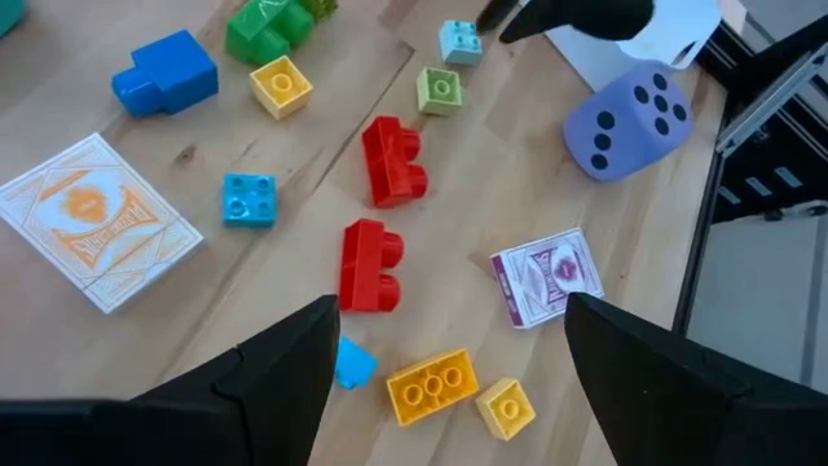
Q1. If this photo were mirrored left to right, would the purple-backed picture card @ (x=547, y=275) end up on the right half?
A1. no

Q2. If horizontal pixel positions are counted from the image's left edge, is the purple-backed picture card @ (x=547, y=275)'s value smaller or larger than the gripper's?
A2. larger

